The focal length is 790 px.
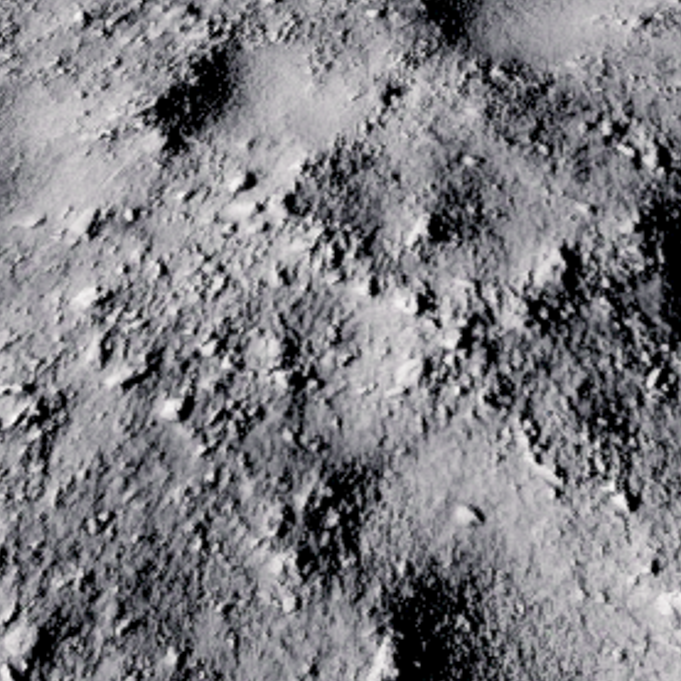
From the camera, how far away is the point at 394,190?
2.58 metres

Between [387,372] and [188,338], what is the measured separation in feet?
1.94

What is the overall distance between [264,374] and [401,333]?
397 millimetres

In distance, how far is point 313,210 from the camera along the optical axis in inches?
101

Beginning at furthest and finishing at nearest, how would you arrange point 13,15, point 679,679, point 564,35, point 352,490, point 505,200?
point 13,15, point 564,35, point 505,200, point 352,490, point 679,679

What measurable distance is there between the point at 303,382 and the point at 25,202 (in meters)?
1.33

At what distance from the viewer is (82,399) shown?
2137 mm

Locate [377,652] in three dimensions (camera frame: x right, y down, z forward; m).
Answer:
(0.08, 0.64, 1.63)

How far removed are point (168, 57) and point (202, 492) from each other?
83.6 inches

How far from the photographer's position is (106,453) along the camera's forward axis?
2.01 metres

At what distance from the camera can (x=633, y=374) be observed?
6.59 feet

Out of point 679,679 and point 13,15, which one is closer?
point 679,679

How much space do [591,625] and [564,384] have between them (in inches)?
24.2

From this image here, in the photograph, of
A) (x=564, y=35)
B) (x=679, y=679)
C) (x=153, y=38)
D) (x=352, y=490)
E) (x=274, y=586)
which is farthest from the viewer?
(x=153, y=38)

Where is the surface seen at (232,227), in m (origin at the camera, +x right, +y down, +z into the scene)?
(-0.35, -0.37, 2.55)

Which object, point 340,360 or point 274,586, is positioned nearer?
point 274,586

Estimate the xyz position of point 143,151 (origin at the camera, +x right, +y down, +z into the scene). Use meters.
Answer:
(-0.72, -0.70, 2.88)

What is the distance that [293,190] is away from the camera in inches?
104

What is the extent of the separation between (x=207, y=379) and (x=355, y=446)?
18.4 inches

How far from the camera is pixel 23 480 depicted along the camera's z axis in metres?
1.98

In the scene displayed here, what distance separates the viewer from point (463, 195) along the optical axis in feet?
8.31

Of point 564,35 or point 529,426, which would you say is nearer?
point 529,426

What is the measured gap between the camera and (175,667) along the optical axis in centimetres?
164
